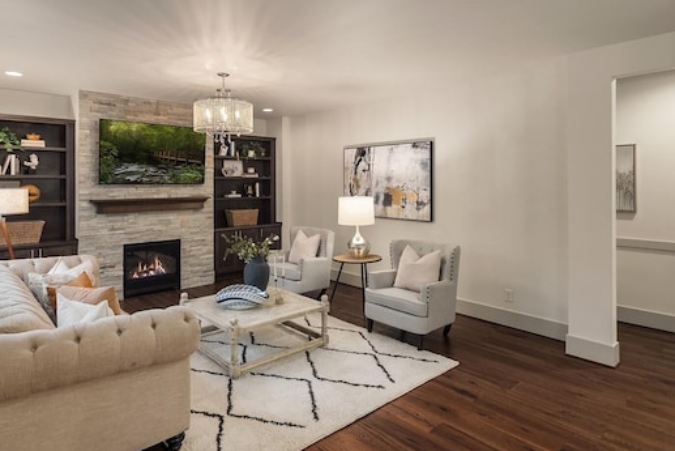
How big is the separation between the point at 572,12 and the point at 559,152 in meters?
1.49

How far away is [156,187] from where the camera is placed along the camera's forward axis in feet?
17.9

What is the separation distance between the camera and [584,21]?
2.99m

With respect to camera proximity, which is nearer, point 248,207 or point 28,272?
point 28,272

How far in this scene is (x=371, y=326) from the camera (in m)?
4.19

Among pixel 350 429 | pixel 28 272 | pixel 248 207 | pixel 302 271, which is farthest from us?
pixel 248 207

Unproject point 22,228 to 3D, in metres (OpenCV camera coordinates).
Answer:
(-3.53, 0.03, 4.50)

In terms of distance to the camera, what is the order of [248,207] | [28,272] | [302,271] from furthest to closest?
[248,207] → [302,271] → [28,272]

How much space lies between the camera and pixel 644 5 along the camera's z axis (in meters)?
2.75

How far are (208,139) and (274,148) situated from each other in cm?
128

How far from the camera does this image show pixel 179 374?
2.19m

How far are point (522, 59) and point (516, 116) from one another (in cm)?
61

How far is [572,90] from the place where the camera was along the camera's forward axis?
3681 millimetres

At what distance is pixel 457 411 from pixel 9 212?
13.7 ft

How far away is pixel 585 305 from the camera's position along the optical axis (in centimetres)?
371

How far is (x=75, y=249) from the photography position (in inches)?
189

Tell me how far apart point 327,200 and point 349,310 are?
6.68ft

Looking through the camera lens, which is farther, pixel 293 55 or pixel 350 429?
pixel 293 55

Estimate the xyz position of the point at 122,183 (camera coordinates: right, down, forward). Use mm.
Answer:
(-2716, -528, 5109)

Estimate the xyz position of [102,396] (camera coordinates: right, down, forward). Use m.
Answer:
(-1.10, 0.80, 1.93)

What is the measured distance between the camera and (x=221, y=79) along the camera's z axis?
4.26 meters

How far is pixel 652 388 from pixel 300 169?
5040mm

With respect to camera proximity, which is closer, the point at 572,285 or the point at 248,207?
the point at 572,285
